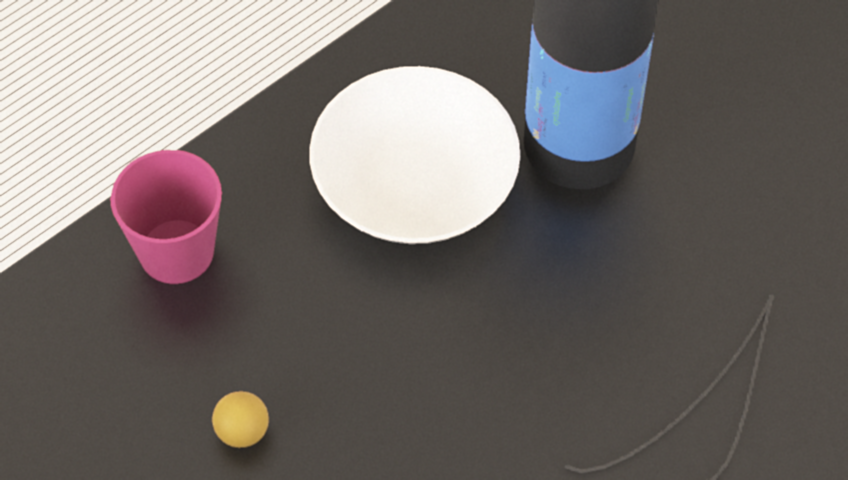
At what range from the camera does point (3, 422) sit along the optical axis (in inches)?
60.94

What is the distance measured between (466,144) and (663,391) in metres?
0.255

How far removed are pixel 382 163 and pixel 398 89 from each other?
0.060 meters

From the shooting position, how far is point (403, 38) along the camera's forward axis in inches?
68.01

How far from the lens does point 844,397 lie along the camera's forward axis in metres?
1.561

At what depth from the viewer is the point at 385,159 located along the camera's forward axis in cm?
166.2

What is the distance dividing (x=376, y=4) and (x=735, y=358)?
1317 millimetres

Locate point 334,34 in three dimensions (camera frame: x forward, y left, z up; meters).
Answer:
(2.770, 0.116, 0.267)

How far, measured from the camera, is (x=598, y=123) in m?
1.576

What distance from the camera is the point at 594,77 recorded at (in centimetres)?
152.6

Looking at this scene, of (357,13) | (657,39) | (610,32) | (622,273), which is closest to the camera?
(610,32)

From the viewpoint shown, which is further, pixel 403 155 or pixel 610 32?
pixel 403 155

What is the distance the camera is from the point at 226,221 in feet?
5.371

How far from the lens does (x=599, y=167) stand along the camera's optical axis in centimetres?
163.0

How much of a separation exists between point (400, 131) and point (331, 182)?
0.263ft

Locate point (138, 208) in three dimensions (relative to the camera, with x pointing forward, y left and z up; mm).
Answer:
(1600, 214, 24)

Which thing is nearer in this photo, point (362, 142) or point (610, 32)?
point (610, 32)
